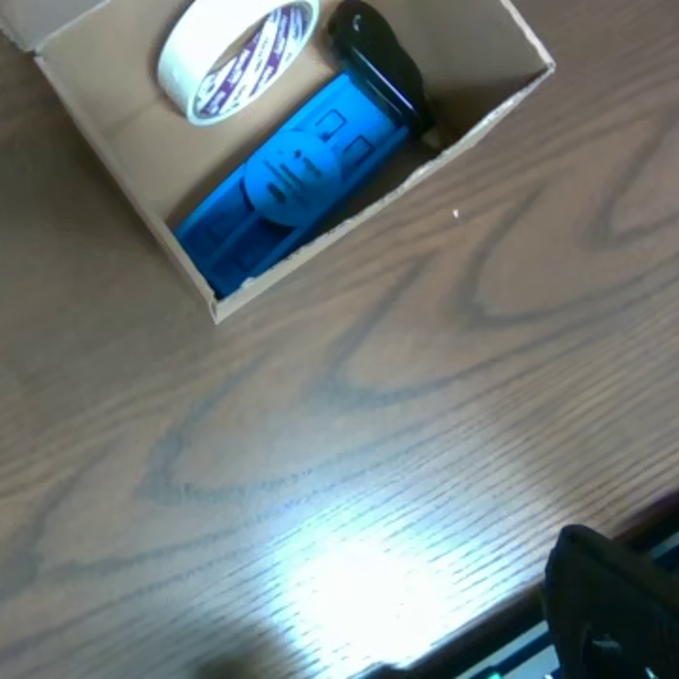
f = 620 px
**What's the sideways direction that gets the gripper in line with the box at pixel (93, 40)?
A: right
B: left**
B: left

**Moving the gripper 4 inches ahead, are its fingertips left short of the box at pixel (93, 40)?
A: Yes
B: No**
A: Yes

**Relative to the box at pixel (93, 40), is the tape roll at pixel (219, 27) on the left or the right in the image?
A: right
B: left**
A: right

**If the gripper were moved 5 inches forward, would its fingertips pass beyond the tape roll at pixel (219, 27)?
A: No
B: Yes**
A: No

